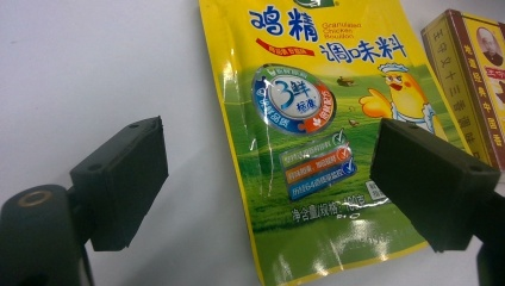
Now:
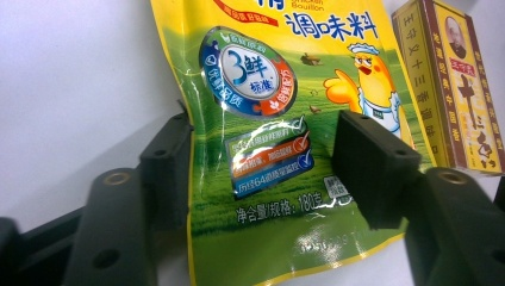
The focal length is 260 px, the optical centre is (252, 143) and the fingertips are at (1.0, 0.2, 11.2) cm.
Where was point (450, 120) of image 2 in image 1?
[490, 127]
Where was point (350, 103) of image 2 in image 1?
[384, 116]
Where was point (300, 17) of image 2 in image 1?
[333, 46]
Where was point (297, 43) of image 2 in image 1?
[332, 68]
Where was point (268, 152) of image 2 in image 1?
[315, 162]
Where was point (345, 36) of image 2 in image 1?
[375, 58]
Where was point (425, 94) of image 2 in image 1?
[461, 103]
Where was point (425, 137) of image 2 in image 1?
[465, 144]
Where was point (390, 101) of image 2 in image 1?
[423, 112]
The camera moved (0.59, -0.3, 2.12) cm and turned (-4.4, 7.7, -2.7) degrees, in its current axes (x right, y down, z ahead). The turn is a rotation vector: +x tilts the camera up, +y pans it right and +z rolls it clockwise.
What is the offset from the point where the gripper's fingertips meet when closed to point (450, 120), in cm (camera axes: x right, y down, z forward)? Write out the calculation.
Match in image 1: (490, 127)
Lens distortion: small
With the camera's turn undone = (490, 127) rotated by (4.4, -7.7, 2.7) degrees = (434, 119)
Shift in x = 434 - 450 = -16 px
Pixels from centre = 434 - 252 = 182 px
Depth = (focal length × move right - pixels from centre × move ahead) / shift = (260 × 0.59 - 182 × 2.12) / (-16) = (153.4 - 385.84) / (-16) = -232.44 / (-16) = 14.5 cm
Right of the camera ≈ 11.2 cm
Down from the camera ≈ -1.3 cm
From the fingertips = (right, down, depth) - fingertips = (11.2, -1.3, 14.5) - (1.0, 0.2, 11.2) = (10.2, -1.5, 3.3) cm
Between the fingers? no
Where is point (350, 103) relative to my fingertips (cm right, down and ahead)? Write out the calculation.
Match in image 1: (384, 116)
Lens distortion: small
With the camera's turn undone = (384, 116) rotated by (4.4, -7.7, 2.7) degrees = (345, 103)
Shift in x = 345 - 350 = -5 px, too small to triangulate
Estimated depth ≈ 11.8 cm
Right of the camera = (x - centre x) × depth / focal length = (350 - 252) × 11.8 / 260 = 4.4 cm
Down from the camera = (y - centre y) × depth / focal length = (103 - 143) × 11.8 / 260 = -1.8 cm
From the fingertips = (right, down, depth) - fingertips = (4.4, -1.8, 11.8) - (1.0, 0.2, 11.2) = (3.4, -2.0, 0.6) cm
Between the fingers? maybe
